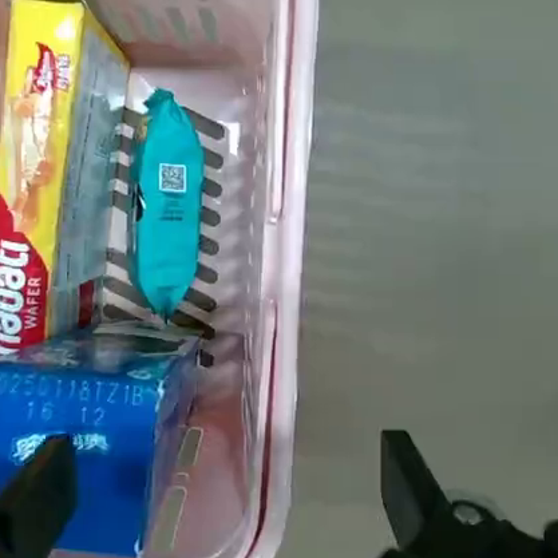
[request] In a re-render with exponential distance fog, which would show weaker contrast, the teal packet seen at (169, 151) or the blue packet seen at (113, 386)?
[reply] the teal packet
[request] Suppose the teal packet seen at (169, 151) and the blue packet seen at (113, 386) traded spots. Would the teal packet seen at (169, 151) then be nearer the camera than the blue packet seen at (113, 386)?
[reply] yes
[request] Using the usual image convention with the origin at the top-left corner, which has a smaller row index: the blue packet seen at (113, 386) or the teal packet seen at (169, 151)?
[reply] the teal packet
